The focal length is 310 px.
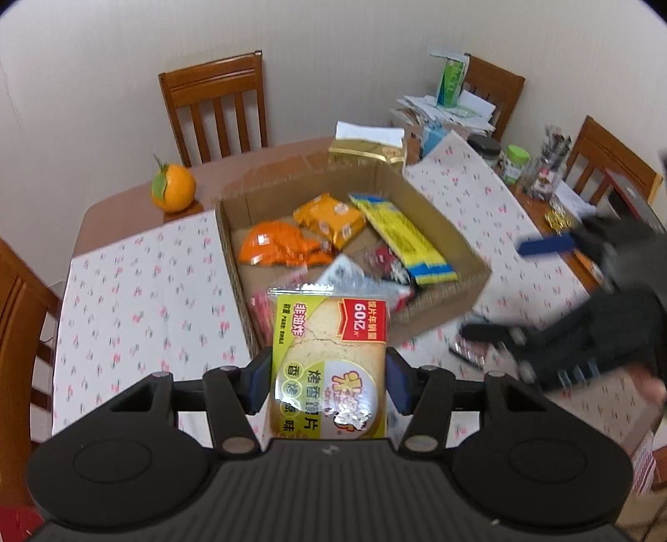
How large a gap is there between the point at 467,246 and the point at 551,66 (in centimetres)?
116.8

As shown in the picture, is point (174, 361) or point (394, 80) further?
point (394, 80)

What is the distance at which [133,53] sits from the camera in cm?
70.4

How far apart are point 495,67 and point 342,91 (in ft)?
2.371

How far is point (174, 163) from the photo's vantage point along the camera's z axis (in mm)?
1111

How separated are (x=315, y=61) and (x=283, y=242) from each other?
3.485ft

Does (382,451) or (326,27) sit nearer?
(382,451)

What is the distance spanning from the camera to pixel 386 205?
16.77 inches

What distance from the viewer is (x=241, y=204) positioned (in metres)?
0.393

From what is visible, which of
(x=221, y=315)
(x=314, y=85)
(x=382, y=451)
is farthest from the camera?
(x=314, y=85)

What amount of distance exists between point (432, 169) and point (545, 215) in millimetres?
240

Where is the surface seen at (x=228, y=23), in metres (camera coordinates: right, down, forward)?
(-0.364, -0.921, 0.782)

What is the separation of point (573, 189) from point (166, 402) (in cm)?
133.8

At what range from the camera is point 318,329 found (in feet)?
0.471

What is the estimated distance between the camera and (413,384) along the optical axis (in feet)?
0.344

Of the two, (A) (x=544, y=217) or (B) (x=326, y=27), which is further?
(B) (x=326, y=27)

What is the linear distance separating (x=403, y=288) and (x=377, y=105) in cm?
127.8

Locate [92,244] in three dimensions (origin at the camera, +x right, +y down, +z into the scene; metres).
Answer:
(-0.420, -0.063, 0.428)

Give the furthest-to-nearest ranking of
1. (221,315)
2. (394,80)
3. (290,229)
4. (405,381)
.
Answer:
(394,80) → (290,229) → (221,315) → (405,381)

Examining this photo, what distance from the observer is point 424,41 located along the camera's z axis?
3.524 feet

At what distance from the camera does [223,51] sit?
86.1cm

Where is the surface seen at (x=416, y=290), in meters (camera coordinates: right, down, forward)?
(0.093, 0.011, 0.326)

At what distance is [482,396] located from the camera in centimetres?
8.7
